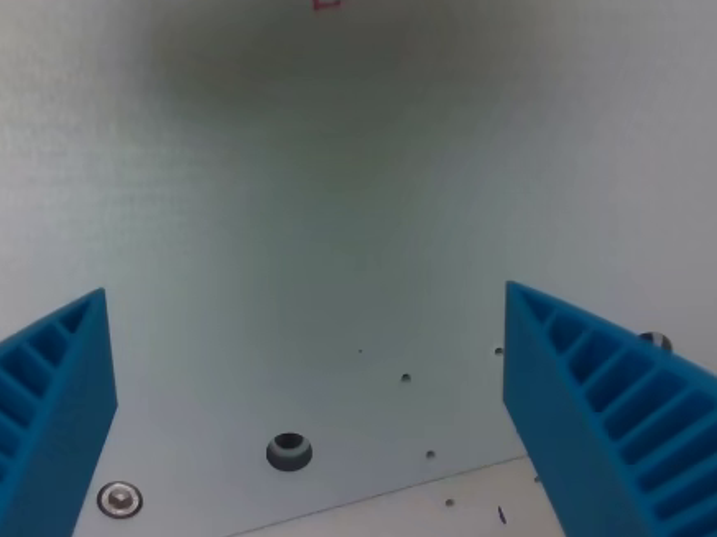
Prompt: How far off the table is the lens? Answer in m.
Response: 0.313 m

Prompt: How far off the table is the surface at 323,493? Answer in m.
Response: 0.000 m

